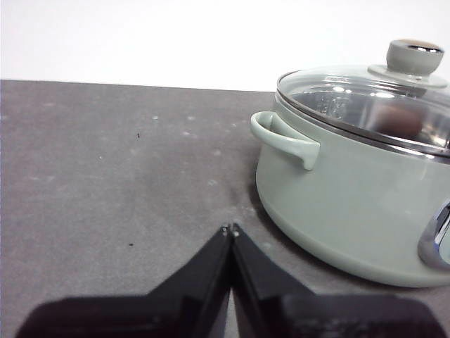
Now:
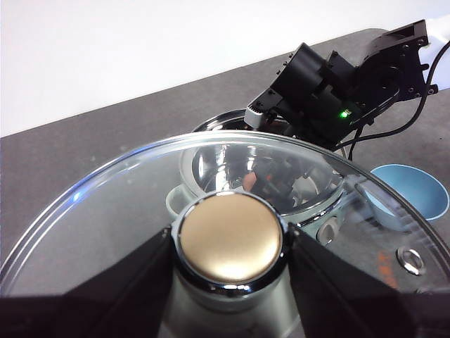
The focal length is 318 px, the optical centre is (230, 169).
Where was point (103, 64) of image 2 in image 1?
[198, 39]
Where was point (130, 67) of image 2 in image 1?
[222, 51]
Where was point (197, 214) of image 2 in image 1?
moved
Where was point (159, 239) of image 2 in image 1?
on the gripper
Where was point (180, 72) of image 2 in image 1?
[269, 76]
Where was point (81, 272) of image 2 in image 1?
out of view
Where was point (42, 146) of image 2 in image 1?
[107, 94]
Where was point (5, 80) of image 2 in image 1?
[99, 19]
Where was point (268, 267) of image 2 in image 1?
moved
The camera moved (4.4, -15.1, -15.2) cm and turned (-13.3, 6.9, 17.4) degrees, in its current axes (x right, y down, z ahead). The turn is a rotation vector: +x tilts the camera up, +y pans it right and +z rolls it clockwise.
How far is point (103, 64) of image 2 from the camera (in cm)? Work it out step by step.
Match in image 1: (198, 39)
Lens distortion: small
With the camera's turn undone = (198, 39) rotated by (13.3, -6.9, -17.4) degrees = (96, -37)
Shift in y = -37 - 64 = -101 px
Pixels from centre = -37 - 169 = -206 px
Depth = (focal length * move down - pixels from centre * move ahead) / shift = (318 * (-15.1) - (-206) * (-15.2)) / (-101) = (-4801.8 - 3131.2) / (-101) = -7933 / (-101) = 78.5 cm
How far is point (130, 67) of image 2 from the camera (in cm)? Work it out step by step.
Match in image 1: (222, 51)
Lens distortion: small
With the camera's turn undone = (222, 51) rotated by (13.3, -6.9, -17.4) degrees = (128, -29)
Shift in y = -29 - 67 = -96 px
Pixels from centre = -29 - 169 = -198 px
Depth = (focal length * move down - pixels from centre * move ahead) / shift = (318 * (-15.1) - (-198) * (-15.2)) / (-96) = (-4801.8 - 3009.6) / (-96) = -7811.4 / (-96) = 81.4 cm
